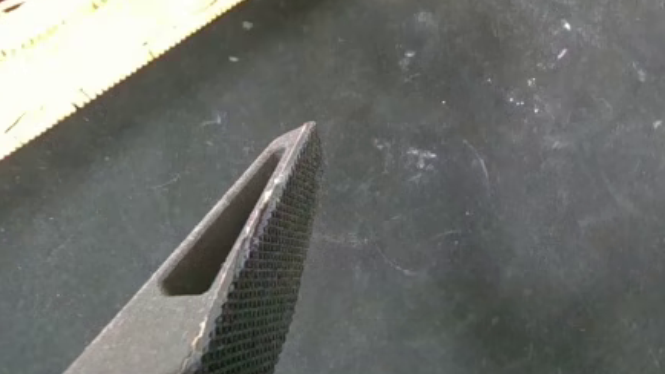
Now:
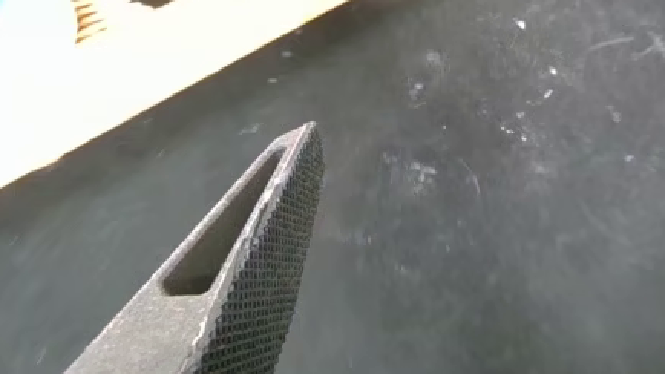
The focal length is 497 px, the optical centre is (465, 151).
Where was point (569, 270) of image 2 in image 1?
[593, 257]
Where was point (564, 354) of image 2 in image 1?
[591, 349]
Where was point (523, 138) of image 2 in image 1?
[535, 109]
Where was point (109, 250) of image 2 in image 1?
[62, 276]
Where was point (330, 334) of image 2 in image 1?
[330, 350]
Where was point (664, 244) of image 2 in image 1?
out of view
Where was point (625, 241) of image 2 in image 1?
[655, 219]
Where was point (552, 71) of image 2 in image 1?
[565, 25]
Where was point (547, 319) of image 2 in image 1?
[571, 313]
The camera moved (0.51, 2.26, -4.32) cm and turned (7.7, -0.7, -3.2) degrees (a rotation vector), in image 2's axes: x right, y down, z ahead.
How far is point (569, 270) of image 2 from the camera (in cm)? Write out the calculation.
Match in image 1: (593, 257)
Lens distortion: small
With the camera's turn undone = (593, 257) rotated by (-7.7, 0.7, 3.2) degrees = (596, 337)
Parallax in y = 337 - 270 = 67 px
Pixels from centre = 337 - 151 = 186 px
Depth = (focal length × move down - pixels from centre × move ahead) / parallax = (497 × 2.26 - 186 × (-4.32)) / 67 = (1123.22 - (-803.52)) / 67 = 1926.74 / 67 = 28.8 cm
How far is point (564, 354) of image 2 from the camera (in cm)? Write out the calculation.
Match in image 1: (591, 349)
Lens distortion: small
With the camera's turn undone = (591, 349) rotated by (-7.7, 0.7, 3.2) degrees = (592, 440)
Parallax in y = 440 - 354 = 86 px
Pixels from centre = 440 - 151 = 289 px
Depth = (focal length × move down - pixels from centre × move ahead) / parallax = (497 × 2.26 - 289 × (-4.32)) / 86 = (1123.22 - (-1248.48)) / 86 = 2371.7 / 86 = 27.6 cm
